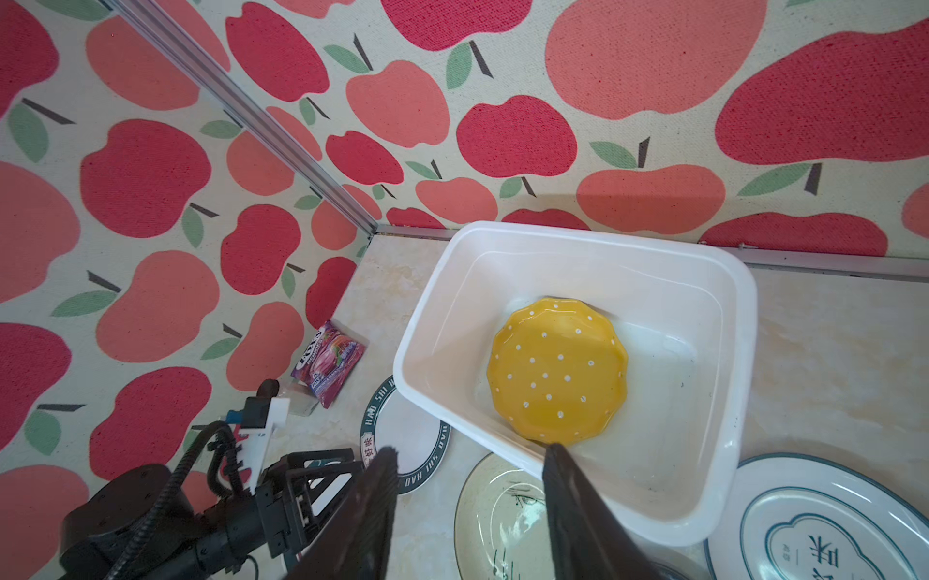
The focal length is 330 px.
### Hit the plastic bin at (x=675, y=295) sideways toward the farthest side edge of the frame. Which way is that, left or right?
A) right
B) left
B

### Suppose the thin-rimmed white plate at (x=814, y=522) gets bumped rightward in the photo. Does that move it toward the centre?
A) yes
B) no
B

